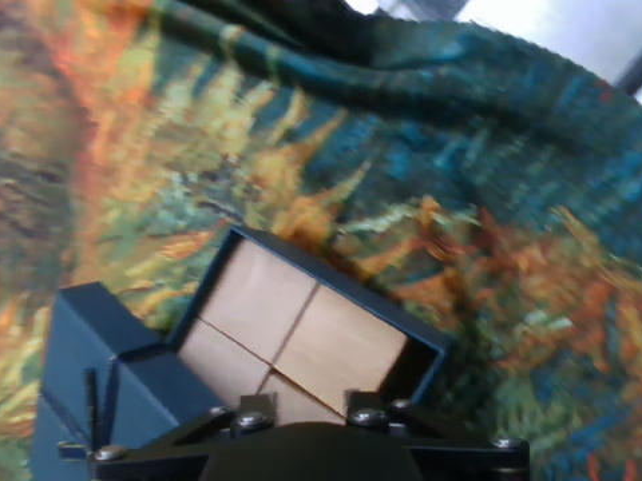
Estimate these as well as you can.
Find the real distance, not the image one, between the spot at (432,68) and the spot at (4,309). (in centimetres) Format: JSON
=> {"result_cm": 37.8}
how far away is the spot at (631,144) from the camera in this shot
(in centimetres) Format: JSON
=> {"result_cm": 36.6}
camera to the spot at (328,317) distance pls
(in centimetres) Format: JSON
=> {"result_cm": 35.7}
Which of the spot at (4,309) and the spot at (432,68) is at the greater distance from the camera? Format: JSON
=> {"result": "spot at (4,309)"}
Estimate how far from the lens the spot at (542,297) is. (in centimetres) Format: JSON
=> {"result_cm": 38.3}
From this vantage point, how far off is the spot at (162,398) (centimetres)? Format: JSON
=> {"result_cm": 32.6}
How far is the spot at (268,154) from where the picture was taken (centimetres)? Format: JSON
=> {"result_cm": 43.5}
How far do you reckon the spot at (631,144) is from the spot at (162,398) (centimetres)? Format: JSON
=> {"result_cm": 31.0}
